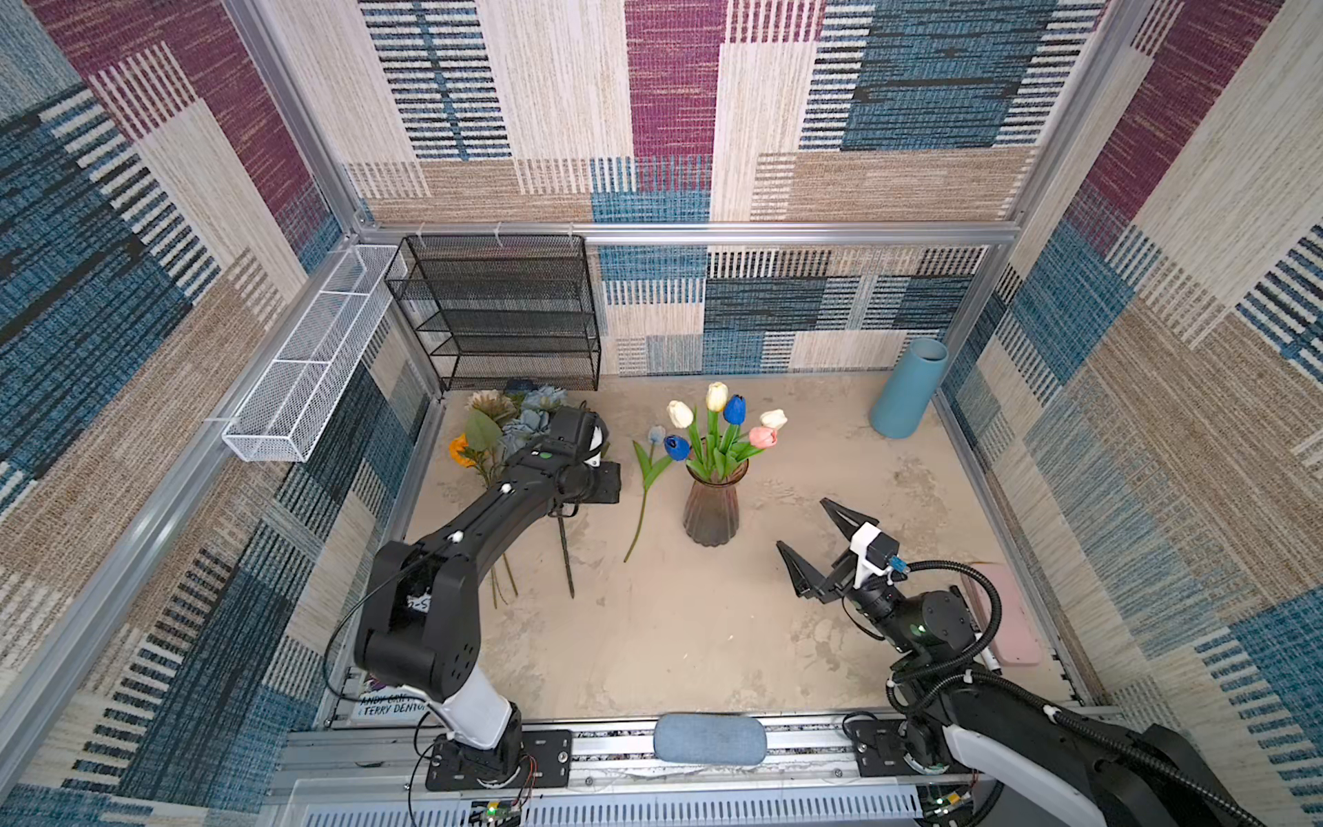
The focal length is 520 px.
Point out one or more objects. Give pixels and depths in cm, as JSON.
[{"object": "red ribbed glass vase", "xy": [710, 518], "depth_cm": 92.6}, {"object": "white tulip", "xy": [774, 418], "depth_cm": 83.9}, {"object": "teal cylindrical vase", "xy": [906, 402], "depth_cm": 106.7}, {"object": "pink tulip", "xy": [760, 437], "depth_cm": 74.2}, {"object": "black wire shelf rack", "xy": [481, 307], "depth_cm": 112.0}]
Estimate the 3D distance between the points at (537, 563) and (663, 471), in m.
0.302
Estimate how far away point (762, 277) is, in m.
1.089
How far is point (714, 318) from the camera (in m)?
1.164
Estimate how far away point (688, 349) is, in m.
1.232
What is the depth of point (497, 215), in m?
0.957
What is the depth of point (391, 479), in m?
1.072
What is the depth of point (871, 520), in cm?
71.5
